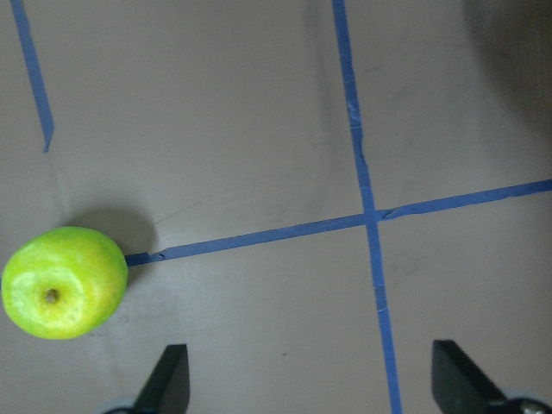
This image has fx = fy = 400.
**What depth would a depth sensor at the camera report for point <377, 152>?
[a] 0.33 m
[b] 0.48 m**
a

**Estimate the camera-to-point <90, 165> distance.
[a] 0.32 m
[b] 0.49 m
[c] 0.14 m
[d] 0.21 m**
a

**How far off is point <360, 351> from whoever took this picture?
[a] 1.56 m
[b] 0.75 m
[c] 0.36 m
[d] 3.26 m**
c

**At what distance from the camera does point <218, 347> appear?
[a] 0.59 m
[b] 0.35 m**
b

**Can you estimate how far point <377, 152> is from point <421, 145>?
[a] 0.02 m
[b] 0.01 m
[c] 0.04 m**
c

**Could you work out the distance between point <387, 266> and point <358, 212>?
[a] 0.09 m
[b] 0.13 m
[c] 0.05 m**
c

